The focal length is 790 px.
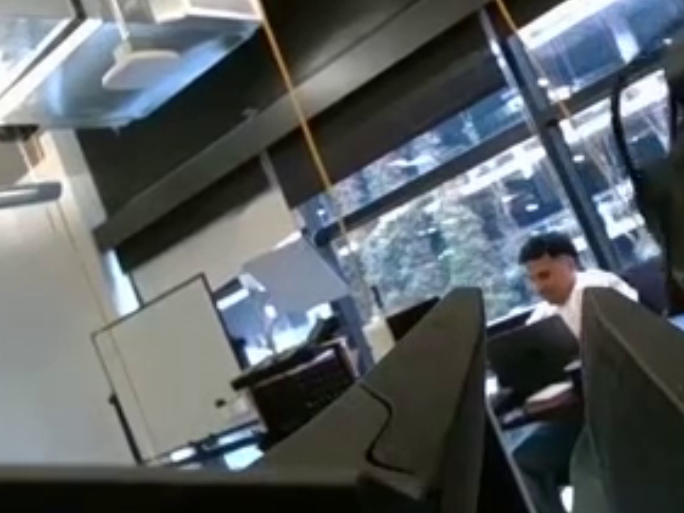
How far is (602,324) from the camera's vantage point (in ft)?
0.298

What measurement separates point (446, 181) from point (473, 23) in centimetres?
71.9

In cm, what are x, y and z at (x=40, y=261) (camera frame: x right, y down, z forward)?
(-160.7, 1.5, 449.0)

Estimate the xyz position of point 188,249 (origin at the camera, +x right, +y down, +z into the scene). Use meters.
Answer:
(-0.825, -0.049, 4.484)

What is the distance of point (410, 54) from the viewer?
347.4 cm

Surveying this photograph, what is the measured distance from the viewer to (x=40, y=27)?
2.858 m

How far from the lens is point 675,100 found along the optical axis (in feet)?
1.633

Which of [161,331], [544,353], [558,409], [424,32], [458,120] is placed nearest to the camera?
[558,409]

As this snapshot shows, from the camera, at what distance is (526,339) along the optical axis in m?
2.513

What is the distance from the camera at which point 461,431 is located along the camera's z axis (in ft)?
0.230

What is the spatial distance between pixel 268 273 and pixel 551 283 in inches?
53.49

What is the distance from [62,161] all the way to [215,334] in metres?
1.751

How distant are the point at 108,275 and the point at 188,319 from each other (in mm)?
1284

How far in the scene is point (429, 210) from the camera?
3.646m

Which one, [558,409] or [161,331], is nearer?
[558,409]

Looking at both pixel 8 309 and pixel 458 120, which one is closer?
pixel 458 120

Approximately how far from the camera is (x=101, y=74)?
333.6 cm

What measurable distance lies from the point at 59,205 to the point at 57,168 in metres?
0.209

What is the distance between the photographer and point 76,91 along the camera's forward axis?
11.312ft

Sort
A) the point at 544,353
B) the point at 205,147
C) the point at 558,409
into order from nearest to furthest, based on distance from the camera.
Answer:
the point at 558,409 < the point at 544,353 < the point at 205,147

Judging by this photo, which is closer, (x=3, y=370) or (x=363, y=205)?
(x=363, y=205)

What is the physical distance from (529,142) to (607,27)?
0.579m

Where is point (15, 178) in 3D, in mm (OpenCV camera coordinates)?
(-1720, -427, 4417)
